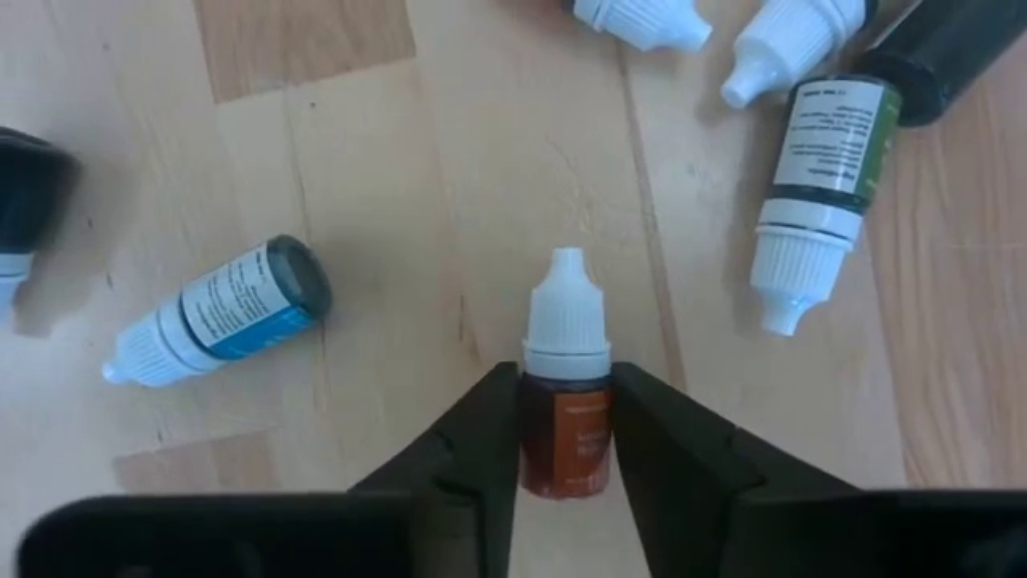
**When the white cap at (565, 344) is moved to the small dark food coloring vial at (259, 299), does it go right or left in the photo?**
left

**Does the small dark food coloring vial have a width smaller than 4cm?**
Yes.

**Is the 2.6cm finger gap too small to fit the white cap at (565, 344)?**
No.

